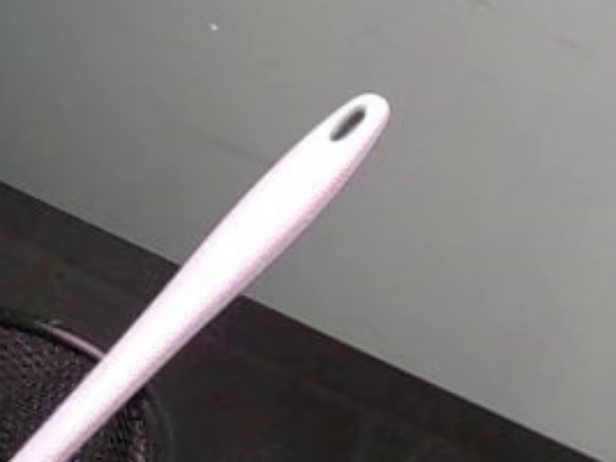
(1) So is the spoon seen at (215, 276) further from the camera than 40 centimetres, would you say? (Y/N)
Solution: N.
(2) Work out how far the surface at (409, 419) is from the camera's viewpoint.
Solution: About 40.1 centimetres.
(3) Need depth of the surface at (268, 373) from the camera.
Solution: About 40.1 centimetres.
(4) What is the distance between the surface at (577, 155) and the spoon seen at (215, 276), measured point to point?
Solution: About 53.0 centimetres.
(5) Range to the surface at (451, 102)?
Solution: About 69.4 centimetres.
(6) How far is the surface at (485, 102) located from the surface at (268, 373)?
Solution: About 35.9 centimetres.
